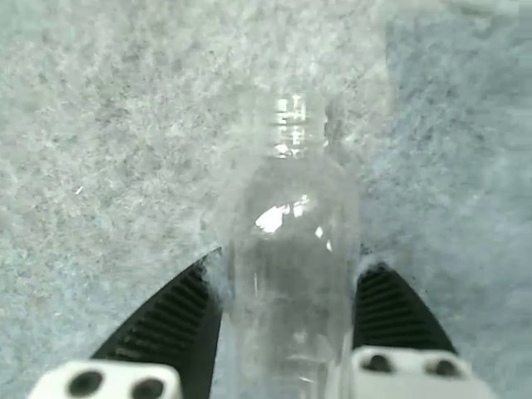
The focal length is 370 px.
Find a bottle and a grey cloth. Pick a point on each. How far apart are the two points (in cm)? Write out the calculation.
Bottle: at (291, 251), depth ≈ 12.9 cm
Grey cloth: at (120, 91), depth ≈ 11.4 cm
Gap across the image ≈ 7.3 cm
Depth gap = 12.9 − 11.4 = 1.5 cm
Distance = √(gap across the image² + depth gap²) = √(7.3² + 1.5²) = 7.5 cm
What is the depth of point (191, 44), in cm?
10.8
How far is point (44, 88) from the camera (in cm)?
11.4
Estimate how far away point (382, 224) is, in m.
0.130
